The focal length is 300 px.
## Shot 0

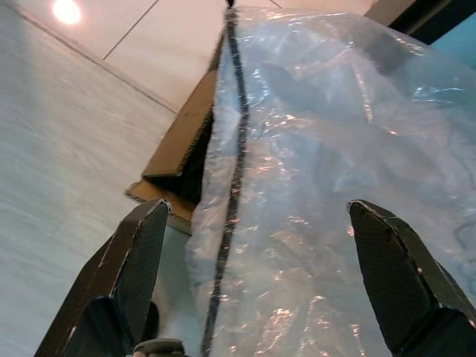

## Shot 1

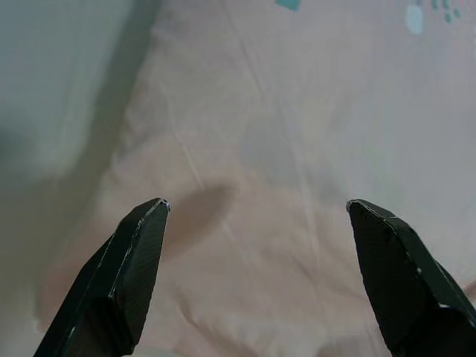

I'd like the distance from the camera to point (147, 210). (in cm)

9 cm

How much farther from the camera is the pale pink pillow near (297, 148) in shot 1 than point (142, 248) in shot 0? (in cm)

9 cm

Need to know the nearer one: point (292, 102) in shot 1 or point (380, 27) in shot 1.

point (292, 102) in shot 1

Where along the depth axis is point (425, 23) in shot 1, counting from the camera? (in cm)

22 cm

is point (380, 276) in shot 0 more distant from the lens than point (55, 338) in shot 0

yes

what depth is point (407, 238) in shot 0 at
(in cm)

8 cm

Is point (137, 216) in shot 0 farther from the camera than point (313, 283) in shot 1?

no

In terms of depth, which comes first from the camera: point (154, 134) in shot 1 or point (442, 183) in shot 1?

point (154, 134) in shot 1

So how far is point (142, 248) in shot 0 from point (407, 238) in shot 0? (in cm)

7 cm

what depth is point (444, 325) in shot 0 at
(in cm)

7 cm

